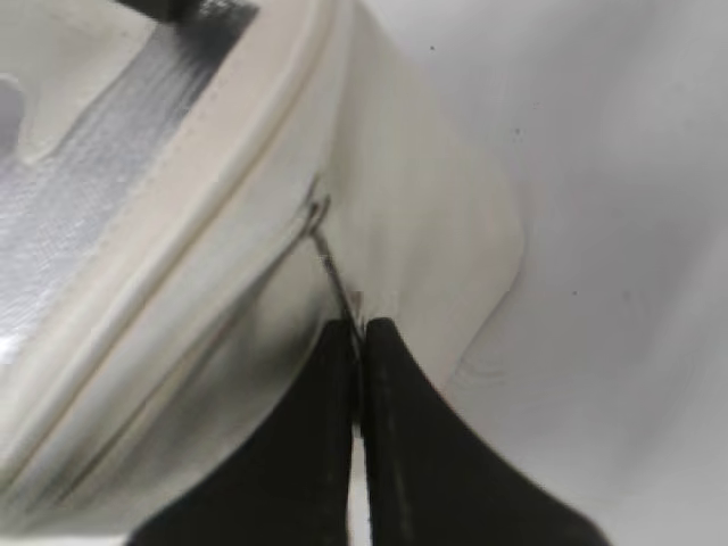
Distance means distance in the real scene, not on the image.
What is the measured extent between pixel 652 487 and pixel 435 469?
0.13 metres

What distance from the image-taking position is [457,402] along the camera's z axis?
0.20 m

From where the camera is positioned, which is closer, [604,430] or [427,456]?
[427,456]

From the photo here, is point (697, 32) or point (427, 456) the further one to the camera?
point (697, 32)

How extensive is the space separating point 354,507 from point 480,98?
165 mm

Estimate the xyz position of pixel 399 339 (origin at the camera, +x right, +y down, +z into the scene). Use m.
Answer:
(0.006, 0.017, 0.107)

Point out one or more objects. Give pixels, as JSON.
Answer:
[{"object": "zipper", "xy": [329, 265]}]

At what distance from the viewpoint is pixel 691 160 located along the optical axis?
186 mm

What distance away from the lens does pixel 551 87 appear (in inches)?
8.46

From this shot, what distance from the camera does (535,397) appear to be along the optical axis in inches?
7.33

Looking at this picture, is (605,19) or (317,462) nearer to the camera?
(317,462)

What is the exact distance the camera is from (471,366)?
0.20 metres

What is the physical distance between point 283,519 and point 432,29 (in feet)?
0.76

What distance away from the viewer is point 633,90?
0.20 m

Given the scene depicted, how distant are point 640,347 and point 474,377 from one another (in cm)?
5.4

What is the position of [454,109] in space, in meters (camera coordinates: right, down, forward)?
(0.036, -0.059, 0.230)

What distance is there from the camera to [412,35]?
0.822 feet

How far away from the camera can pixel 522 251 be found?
0.20 metres
